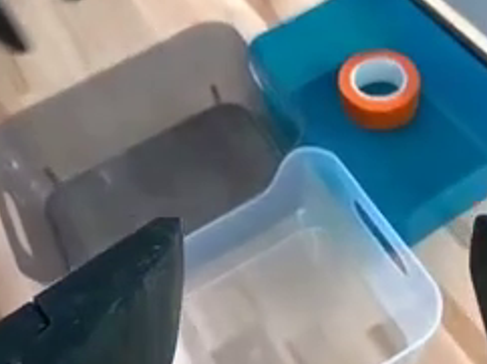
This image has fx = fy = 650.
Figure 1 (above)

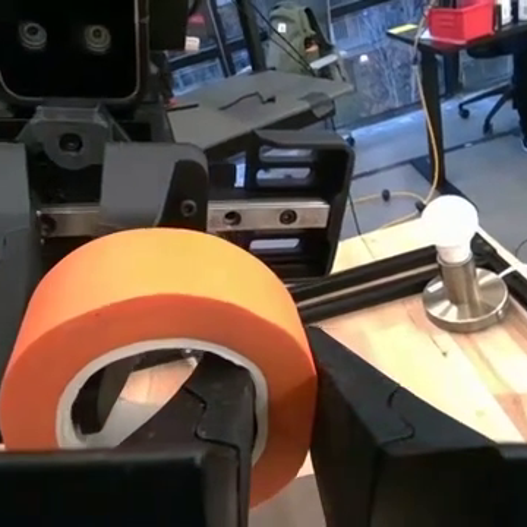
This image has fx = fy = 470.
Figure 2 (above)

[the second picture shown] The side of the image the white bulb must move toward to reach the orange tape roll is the left.
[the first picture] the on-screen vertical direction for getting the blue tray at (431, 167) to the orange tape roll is up
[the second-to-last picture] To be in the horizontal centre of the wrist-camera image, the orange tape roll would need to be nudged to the left.
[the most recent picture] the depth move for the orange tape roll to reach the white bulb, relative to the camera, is farther
